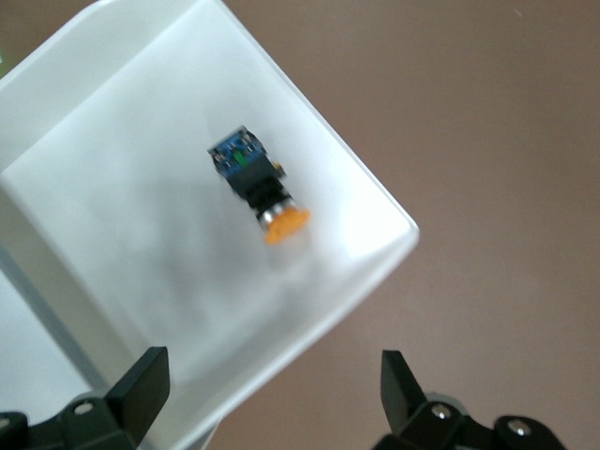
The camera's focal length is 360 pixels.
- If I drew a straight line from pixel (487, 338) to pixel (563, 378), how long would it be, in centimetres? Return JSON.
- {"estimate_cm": 10.1}
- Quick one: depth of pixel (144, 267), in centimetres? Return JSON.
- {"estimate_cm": 28.7}
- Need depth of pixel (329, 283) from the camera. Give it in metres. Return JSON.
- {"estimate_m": 0.276}
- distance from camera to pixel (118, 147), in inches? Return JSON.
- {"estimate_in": 11.5}
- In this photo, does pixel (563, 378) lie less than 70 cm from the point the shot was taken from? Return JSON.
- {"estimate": true}
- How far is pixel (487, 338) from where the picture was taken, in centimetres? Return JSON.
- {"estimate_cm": 45.7}
